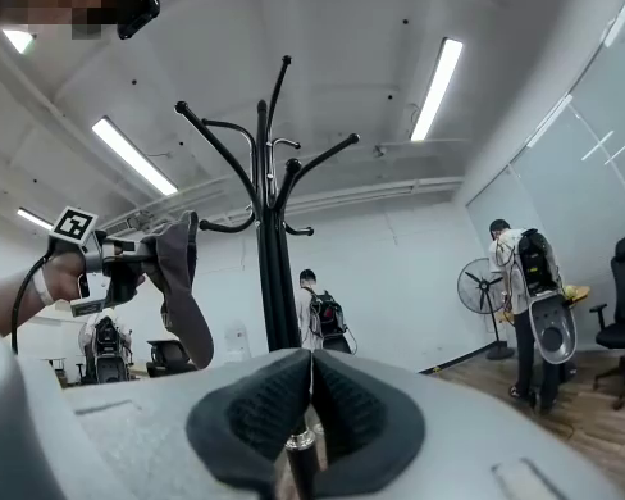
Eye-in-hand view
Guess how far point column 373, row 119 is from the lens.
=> 2.72 m.
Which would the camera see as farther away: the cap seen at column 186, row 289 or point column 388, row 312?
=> Point column 388, row 312.
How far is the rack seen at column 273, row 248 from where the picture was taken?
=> 0.32 m.
